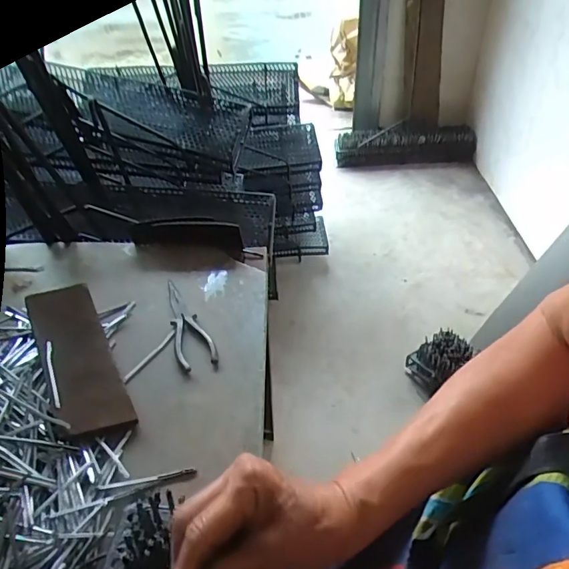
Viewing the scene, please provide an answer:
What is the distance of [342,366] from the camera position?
1.24 m

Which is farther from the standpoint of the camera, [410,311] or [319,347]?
[410,311]

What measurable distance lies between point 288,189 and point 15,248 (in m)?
0.77

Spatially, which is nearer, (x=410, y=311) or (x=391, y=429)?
(x=391, y=429)

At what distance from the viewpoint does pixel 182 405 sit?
1.888 feet

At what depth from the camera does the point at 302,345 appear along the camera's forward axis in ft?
4.18

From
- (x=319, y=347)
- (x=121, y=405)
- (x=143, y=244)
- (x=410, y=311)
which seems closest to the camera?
(x=121, y=405)

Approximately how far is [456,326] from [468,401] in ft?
3.61

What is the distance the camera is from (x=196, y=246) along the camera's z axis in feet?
2.63

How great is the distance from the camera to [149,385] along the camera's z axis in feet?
1.96

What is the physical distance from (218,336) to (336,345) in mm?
691

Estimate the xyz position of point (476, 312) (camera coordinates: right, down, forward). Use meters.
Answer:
(0.553, 0.082, 1.379)

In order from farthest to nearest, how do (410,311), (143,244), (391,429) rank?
1. (410,311)
2. (391,429)
3. (143,244)

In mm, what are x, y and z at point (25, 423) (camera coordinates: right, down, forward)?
(-290, 155, 536)

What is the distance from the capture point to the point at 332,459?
1038mm

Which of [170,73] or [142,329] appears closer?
[142,329]

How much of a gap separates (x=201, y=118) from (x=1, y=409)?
0.69 metres

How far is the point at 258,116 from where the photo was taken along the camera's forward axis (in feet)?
4.47

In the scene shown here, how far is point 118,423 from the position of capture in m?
0.55

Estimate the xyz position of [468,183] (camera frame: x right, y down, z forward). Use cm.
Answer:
(73.5, -40.4, 191.4)

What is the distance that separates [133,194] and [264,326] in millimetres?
505

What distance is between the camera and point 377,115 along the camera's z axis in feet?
8.03

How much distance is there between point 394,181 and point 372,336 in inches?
35.43
